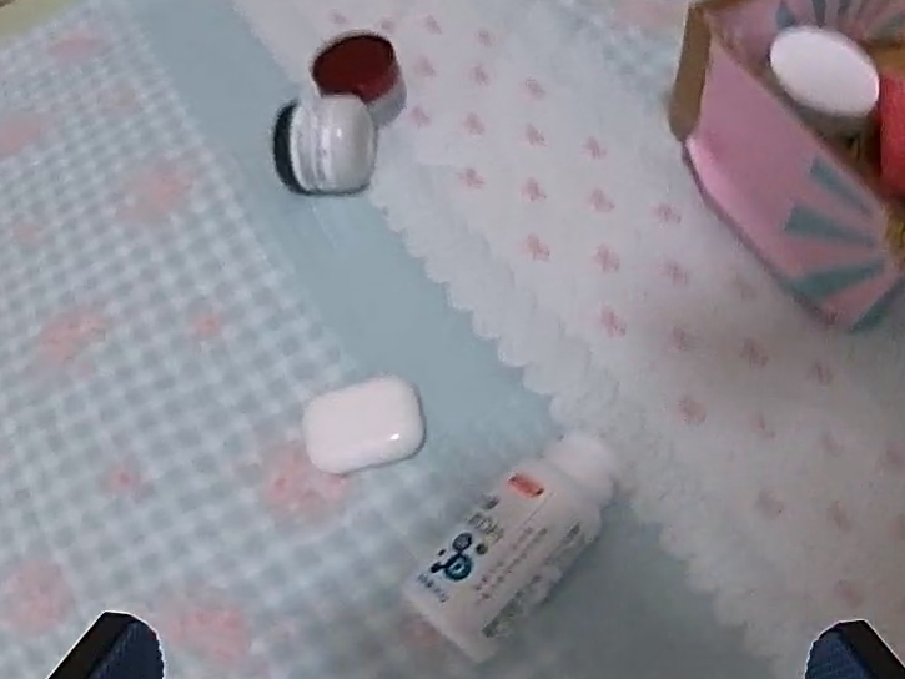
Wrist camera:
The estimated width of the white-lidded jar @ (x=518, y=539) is 2.1 inches.
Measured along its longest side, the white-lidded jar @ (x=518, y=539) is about 4.9 inches.
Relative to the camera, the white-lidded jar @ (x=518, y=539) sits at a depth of 13.9 inches.
